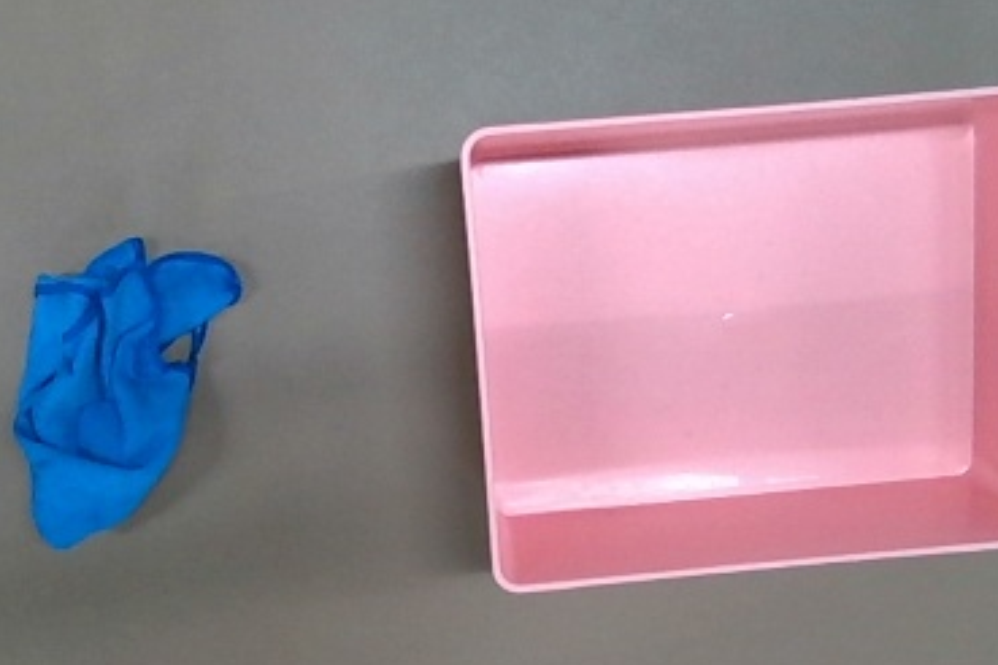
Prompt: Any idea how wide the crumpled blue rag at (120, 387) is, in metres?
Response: Around 0.096 metres across.

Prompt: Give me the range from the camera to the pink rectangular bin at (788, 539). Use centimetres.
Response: Its depth is about 57.6 centimetres.

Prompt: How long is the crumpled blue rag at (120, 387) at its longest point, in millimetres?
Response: Around 169 millimetres long.

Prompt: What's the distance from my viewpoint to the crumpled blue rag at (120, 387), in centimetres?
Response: That's 59.0 centimetres.

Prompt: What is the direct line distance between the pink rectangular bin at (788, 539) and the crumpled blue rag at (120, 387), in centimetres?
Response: 38.1 centimetres or so.

